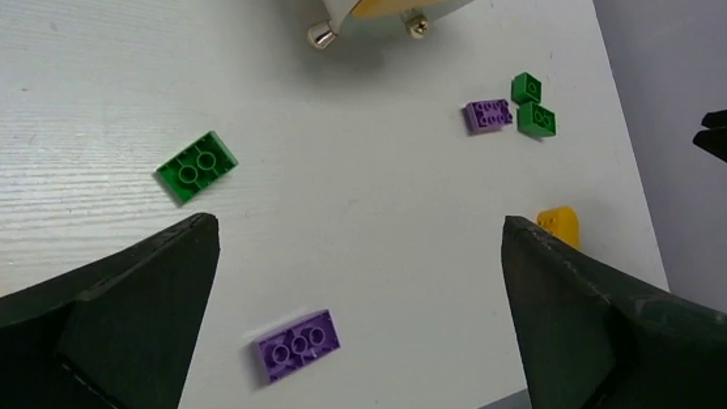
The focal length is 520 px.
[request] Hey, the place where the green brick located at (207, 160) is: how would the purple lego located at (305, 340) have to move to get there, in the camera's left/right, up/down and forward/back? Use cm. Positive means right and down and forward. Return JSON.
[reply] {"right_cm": -7.2, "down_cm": -13.5, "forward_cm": -0.4}
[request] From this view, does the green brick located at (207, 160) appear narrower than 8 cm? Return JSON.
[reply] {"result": true}
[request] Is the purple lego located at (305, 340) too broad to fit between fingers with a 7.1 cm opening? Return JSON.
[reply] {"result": false}
